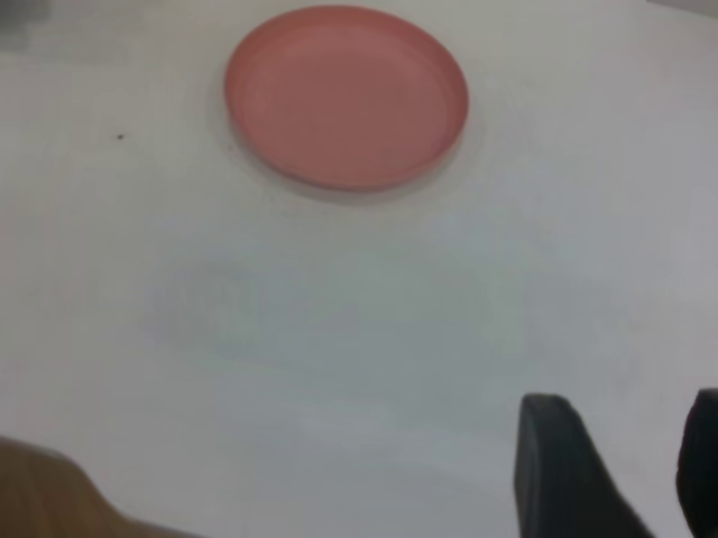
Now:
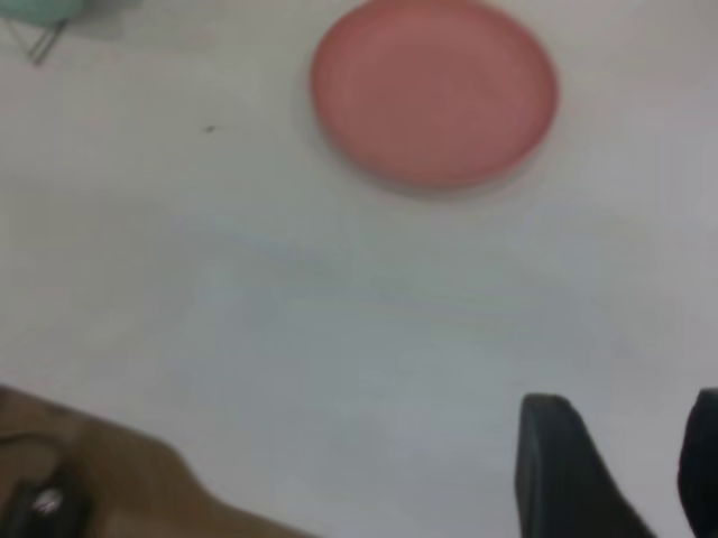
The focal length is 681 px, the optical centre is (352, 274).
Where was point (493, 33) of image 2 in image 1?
[405, 45]
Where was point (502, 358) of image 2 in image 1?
[424, 352]
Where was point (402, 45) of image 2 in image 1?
[316, 56]
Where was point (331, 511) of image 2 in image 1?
[249, 519]
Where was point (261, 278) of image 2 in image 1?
[173, 282]
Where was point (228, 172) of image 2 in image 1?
[138, 177]
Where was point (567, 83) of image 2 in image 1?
[478, 92]
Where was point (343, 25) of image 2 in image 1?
[257, 36]
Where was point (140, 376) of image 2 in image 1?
[38, 387]
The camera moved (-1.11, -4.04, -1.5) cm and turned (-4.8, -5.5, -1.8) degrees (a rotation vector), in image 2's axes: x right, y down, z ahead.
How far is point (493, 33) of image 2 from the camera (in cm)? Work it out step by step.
In image 1: (405, 45)
Lens distortion: small
Corrected for the turn = (405, 45) rotated by (4.8, 5.5, 1.8) degrees = (483, -21)
Disparity in y = -21 - 33 = -54 px
Pixels from centre = -21 - 274 = -295 px
Depth = (focal length * move down - pixels from centre * move ahead) / disparity = (681 * (-4.04) - (-295) * (-1.5)) / (-54) = (-2751.24 - 442.5) / (-54) = -3193.74 / (-54) = 59.1 cm
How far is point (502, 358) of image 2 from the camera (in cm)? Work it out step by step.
In image 1: (424, 352)
Lens distortion: small
Corrected for the turn = (424, 352) rotated by (4.8, 5.5, 1.8) degrees = (489, 299)
Disparity in y = 299 - 358 = -59 px
Pixels from centre = 299 - 274 = 25 px
Depth = (focal length * move down - pixels from centre * move ahead) / disparity = (681 * (-4.04) - 25 * (-1.5)) / (-59) = (-2751.24 - (-37.5)) / (-59) = -2713.74 / (-59) = 46.0 cm
